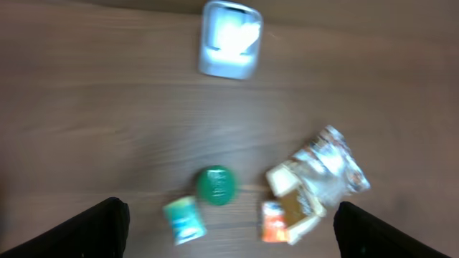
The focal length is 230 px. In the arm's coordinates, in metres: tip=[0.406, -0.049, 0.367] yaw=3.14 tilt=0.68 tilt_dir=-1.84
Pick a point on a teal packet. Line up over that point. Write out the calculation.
Teal packet: at (181, 210)
Going straight down, the gripper lands at: (189, 183)
Offset right in the image ≈ -0.014 m
Offset up in the image ≈ -0.047 m
Image right, in the arm's axes = (cos(yaw), sin(yaw)) = (cos(3.14), sin(3.14)) = (-1.000, 0.002)
Image up, in the arm's axes = (-sin(yaw), cos(yaw)) = (-0.002, -1.000)
Move = offset right × image right + offset up × image up = -0.014 × (-1.000, 0.002) + (-0.047) × (-0.002, -1.000) = (0.014, 0.047) m
New position = tip + move = (0.406, -0.049) + (0.014, 0.047) = (0.420, -0.002) m
Length of the move = √(0.014² + 0.047²) = 0.049 m
Lined up before the move (within 0.02 m)? 0.049 ≥ 0.02, so no
